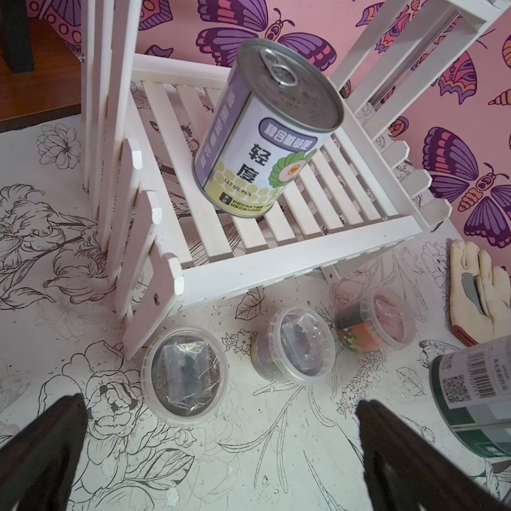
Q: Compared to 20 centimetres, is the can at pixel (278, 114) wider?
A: Nope
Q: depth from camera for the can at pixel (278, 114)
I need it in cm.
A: 15.3 centimetres
